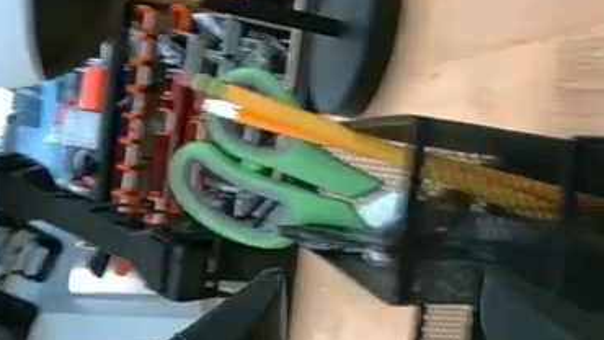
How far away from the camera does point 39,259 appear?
378 millimetres

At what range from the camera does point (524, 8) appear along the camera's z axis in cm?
26.3

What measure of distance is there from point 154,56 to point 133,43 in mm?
95

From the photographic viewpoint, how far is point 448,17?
340mm

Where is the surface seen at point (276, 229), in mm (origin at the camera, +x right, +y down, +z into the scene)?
(-11, 26, 228)

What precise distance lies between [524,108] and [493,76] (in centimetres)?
3.7

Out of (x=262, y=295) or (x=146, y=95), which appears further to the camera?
(x=146, y=95)

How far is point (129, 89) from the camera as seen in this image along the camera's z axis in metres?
2.118

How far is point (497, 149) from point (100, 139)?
2.125 m

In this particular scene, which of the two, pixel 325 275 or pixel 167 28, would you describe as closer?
pixel 325 275

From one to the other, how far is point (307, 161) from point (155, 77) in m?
2.006

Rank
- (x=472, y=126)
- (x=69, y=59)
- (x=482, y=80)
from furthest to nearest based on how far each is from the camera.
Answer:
(x=69, y=59) → (x=482, y=80) → (x=472, y=126)

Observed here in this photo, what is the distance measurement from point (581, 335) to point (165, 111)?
2176 millimetres

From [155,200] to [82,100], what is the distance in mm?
474

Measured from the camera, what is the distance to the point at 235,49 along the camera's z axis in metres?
2.124

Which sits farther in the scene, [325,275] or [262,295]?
[325,275]

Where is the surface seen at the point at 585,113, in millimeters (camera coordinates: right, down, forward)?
(117, -23, 213)

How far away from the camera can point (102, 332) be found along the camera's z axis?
5.239m

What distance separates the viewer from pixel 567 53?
0.228 meters

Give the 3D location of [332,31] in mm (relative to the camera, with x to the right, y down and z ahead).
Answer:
(27, -120, 468)

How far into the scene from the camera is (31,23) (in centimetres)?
36.1

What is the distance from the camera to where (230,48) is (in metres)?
2.120

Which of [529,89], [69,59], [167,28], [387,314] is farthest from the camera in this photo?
[167,28]
